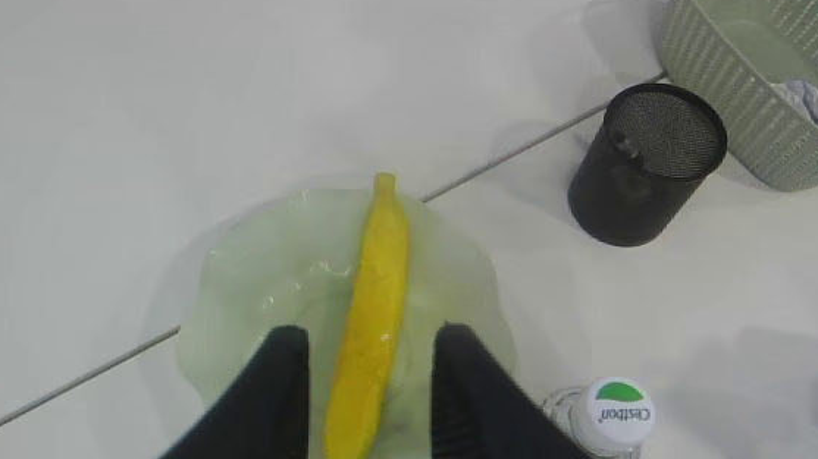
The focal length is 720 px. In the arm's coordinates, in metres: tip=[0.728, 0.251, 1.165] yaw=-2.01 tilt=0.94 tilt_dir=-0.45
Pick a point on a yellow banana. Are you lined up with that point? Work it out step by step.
Yellow banana: at (375, 318)
Going straight down, the gripper lands: below the image
Gap right in the image ~ 0.013 m
Gap up in the image ~ 0.155 m
Image right, in the arm's axes = (cos(yaw), sin(yaw)) = (cos(-2.01), sin(-2.01)) = (-0.425, -0.905)
Image up, in the arm's axes = (-sin(yaw), cos(yaw)) = (0.905, -0.425)
Move = gap right * image right + gap up * image up = 0.013 * (-0.425, -0.905) + 0.155 * (0.905, -0.425) = (0.135, -0.078) m
Goal = tip + move = (0.728, 0.251) + (0.135, -0.078) = (0.863, 0.173) m
Distance to move = sqrt(0.135**2 + (-0.078)**2) = 0.156 m
Lined up (within 0.02 m)? 0.156 >= 0.02, so no
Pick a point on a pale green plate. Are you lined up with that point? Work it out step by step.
Pale green plate: at (279, 270)
Going straight down, the gripper lands: below the image
Gap right in the image ~ -0.057 m
Gap up in the image ~ 0.199 m
Image right, in the arm's axes = (cos(yaw), sin(yaw)) = (cos(-2.01), sin(-2.01)) = (-0.425, -0.905)
Image up, in the arm's axes = (-sin(yaw), cos(yaw)) = (0.905, -0.425)
Move = gap right * image right + gap up * image up = -0.057 * (-0.425, -0.905) + 0.199 * (0.905, -0.425) = (0.204, -0.033) m
Goal = tip + move = (0.728, 0.251) + (0.204, -0.033) = (0.932, 0.218) m
Distance to move = sqrt(0.204**2 + (-0.033)**2) = 0.207 m
Lined up (within 0.02 m)? 0.207 >= 0.02, so no
